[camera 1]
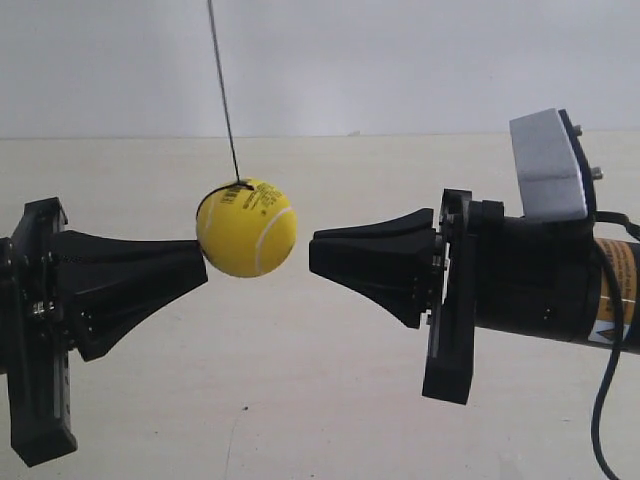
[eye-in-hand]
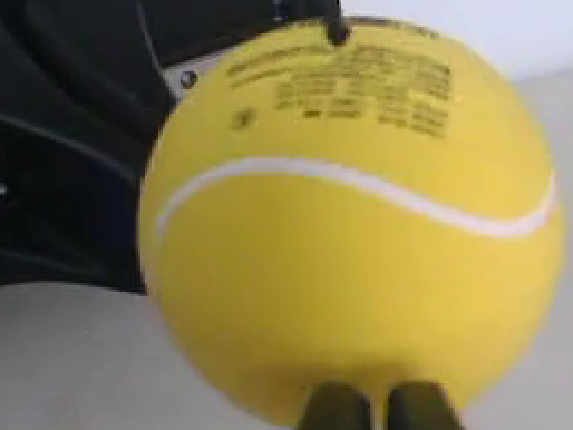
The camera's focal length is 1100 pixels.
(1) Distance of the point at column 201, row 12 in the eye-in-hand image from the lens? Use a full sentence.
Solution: The point at column 201, row 12 in the eye-in-hand image has a depth from the camera of 23 cm.
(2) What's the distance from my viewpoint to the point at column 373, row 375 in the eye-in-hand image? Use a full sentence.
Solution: The estimated depth of the point at column 373, row 375 in the eye-in-hand image from the camera is 12 cm.
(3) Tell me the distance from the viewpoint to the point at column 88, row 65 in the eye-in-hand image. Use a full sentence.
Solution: The point at column 88, row 65 in the eye-in-hand image lies at roughly 21 cm from the camera.
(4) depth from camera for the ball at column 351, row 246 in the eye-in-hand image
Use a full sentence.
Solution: The ball at column 351, row 246 in the eye-in-hand image is at a depth of 12 cm.
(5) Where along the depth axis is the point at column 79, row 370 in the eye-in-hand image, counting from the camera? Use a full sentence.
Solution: The z-distance from the camera to the point at column 79, row 370 in the eye-in-hand image is 65 cm.
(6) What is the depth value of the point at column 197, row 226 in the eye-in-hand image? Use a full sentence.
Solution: The point at column 197, row 226 in the eye-in-hand image appears at a camera distance of 12 cm.
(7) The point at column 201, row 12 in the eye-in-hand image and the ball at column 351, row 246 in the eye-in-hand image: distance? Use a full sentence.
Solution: The ball at column 351, row 246 in the eye-in-hand image lies at a distance from the point at column 201, row 12 in the eye-in-hand image of about 12 cm.
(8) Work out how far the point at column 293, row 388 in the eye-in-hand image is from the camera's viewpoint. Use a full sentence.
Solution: The scene depth at the point at column 293, row 388 in the eye-in-hand image is 12 cm.
